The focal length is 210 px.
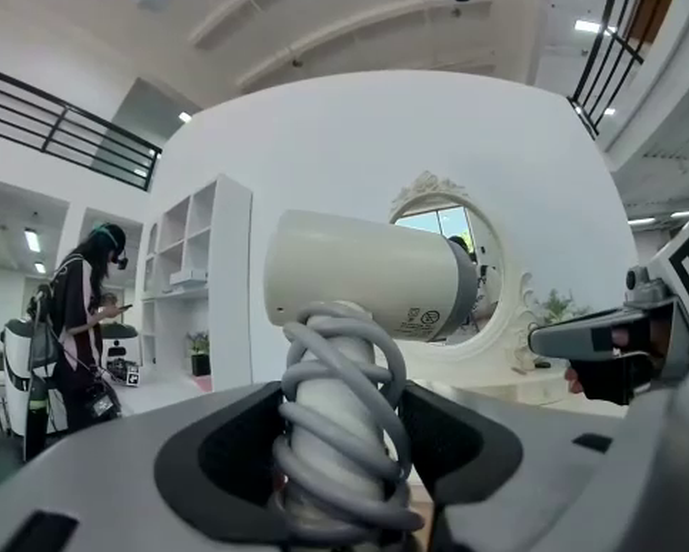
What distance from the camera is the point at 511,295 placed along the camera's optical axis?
0.632 metres

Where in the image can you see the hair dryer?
(364,276)

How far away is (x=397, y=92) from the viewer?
0.976 meters

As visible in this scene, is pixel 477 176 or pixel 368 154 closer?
pixel 477 176

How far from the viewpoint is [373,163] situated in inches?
37.28

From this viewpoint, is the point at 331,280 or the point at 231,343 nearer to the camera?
the point at 331,280

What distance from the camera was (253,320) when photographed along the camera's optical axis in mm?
1112

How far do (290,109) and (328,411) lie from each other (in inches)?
70.24

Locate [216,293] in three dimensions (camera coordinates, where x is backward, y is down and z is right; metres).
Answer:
(-0.954, 0.082, -0.624)

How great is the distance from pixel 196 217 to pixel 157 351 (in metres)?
0.929

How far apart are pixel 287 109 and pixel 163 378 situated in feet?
6.482

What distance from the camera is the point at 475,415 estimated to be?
65mm

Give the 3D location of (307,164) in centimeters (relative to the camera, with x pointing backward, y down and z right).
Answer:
(-111.4, -62.1, -20.5)

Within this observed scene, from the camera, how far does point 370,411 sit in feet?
0.277

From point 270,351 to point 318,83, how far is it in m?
1.806

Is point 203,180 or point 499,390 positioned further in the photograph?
point 203,180

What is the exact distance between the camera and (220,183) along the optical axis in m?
1.049

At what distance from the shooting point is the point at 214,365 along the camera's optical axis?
875 millimetres
